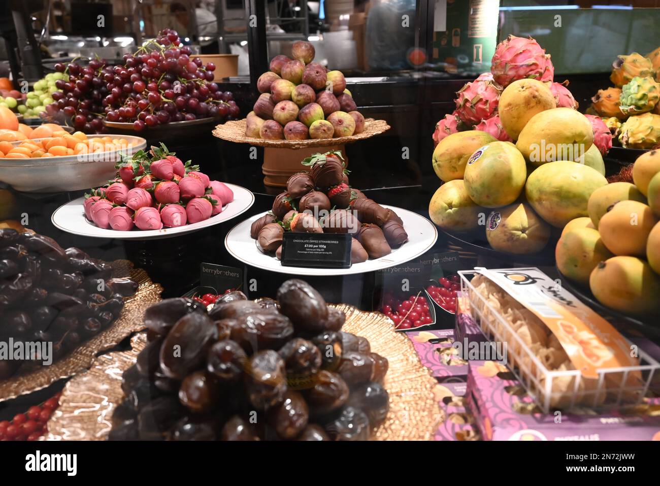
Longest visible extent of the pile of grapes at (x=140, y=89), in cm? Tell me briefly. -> around 32.7 centimetres
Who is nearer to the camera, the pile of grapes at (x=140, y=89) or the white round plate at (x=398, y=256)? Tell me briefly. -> Looks like the white round plate.
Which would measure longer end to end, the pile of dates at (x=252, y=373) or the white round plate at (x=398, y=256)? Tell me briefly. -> The white round plate wins.
